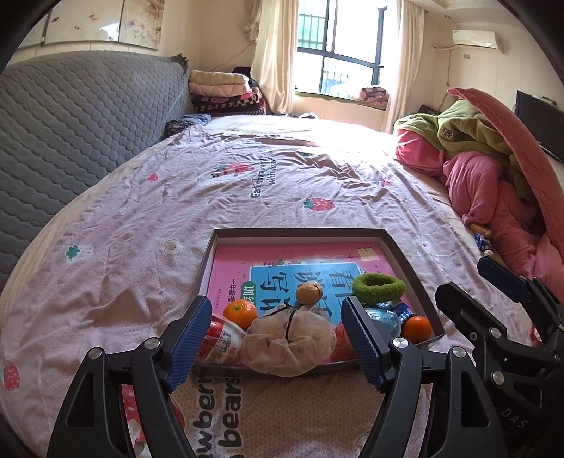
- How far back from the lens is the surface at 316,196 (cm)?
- The surface at 316,196 has a depth from the camera of 50.5 centimeters.
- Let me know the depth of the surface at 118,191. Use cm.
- The distance from the camera to the surface at 118,191 is 47.2 centimeters.
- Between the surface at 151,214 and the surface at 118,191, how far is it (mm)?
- The surface at 151,214 lies at a distance from the surface at 118,191 of about 209 millimeters.
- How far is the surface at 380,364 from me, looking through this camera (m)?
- The surface at 380,364 is at a depth of 0.064 meters.
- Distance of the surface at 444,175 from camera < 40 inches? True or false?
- true
